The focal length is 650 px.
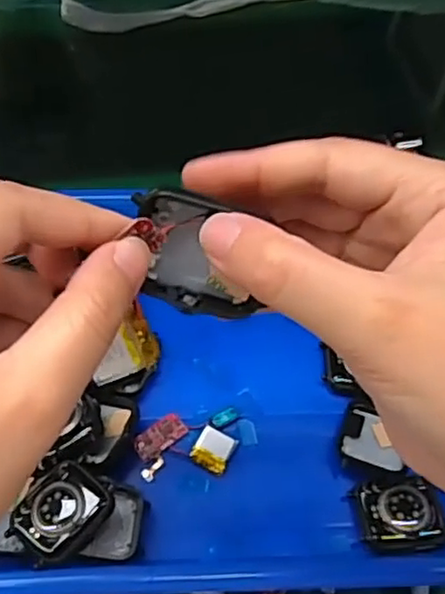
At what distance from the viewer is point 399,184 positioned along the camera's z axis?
184mm

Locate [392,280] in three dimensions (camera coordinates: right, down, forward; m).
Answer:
(0.044, -0.004, 0.172)

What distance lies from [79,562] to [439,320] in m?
0.20

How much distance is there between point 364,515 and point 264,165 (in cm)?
20.4

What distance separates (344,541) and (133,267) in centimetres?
21.2

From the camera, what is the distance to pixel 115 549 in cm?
29.8

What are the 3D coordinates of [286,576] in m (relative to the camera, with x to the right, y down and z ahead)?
(0.031, 0.136, 0.316)

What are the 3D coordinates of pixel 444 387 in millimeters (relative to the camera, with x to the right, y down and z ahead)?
(55, 23, 167)

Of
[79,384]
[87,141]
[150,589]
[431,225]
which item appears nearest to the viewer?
[79,384]

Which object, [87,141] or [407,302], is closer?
[407,302]

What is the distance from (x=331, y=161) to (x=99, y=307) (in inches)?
3.14

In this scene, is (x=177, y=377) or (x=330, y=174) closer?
(x=330, y=174)

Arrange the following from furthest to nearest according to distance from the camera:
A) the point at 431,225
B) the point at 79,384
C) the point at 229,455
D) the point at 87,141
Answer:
1. the point at 87,141
2. the point at 229,455
3. the point at 431,225
4. the point at 79,384

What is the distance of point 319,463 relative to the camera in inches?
13.29

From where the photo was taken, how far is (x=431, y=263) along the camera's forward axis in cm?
18.0

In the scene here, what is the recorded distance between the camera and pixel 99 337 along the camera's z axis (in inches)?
6.27

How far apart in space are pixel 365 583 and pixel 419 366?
0.625 feet

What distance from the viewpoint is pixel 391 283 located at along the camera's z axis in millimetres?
171

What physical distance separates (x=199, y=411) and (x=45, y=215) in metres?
0.22

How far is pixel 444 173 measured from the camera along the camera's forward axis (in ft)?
0.60

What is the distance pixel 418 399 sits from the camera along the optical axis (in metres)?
0.17

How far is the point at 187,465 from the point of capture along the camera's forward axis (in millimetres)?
334

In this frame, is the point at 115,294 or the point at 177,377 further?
the point at 177,377
